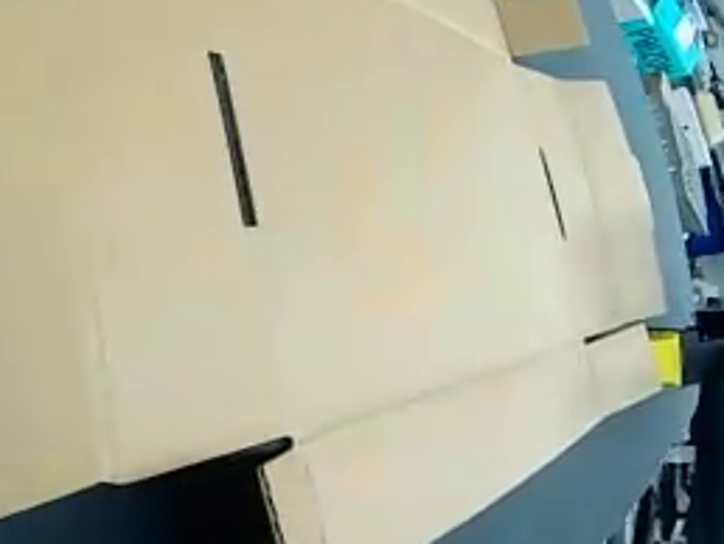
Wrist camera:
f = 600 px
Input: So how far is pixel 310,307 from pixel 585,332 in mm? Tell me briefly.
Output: Roughly 182 millimetres.
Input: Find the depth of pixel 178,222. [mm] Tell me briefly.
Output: That's 112 millimetres.
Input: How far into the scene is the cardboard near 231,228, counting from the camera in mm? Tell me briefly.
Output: 123 millimetres or so.
